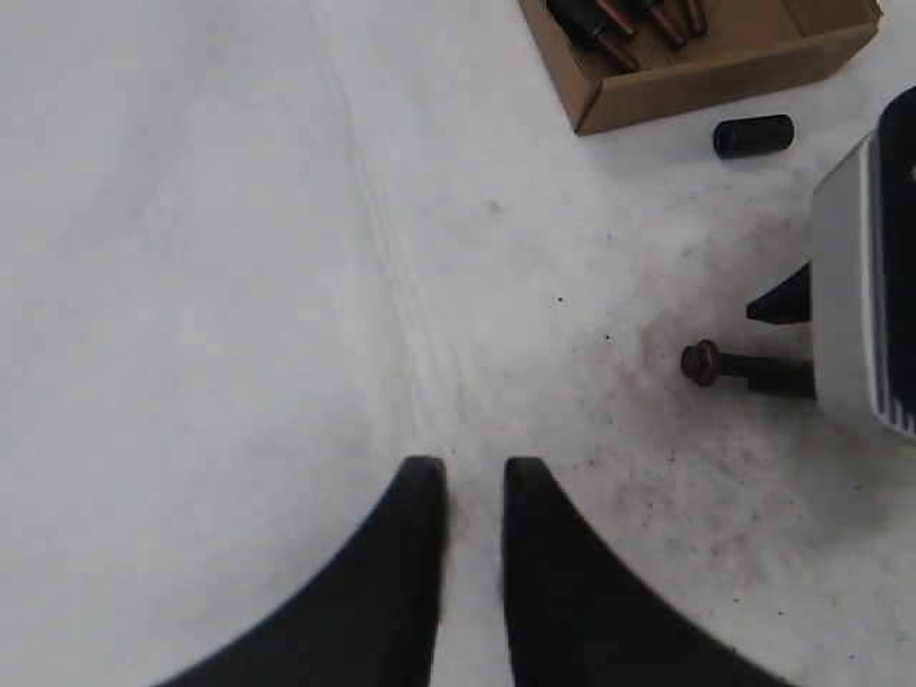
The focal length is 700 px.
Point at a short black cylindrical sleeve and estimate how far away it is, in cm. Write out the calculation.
Pixel: (754, 136)
Edge pixels: (751, 117), (756, 157)
Size in the image = sqrt((756 - 751)**2 + (157 - 117)**2) = 40 px
True size ~ 2.0 cm
Depth = focal length * true size / size in the image = 700 * 2.0 / 40 = 35.0 cm
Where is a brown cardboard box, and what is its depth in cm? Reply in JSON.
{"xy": [687, 89], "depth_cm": 34.5}
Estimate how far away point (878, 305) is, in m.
0.156
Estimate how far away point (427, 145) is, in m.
0.342
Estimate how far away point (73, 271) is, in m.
0.301
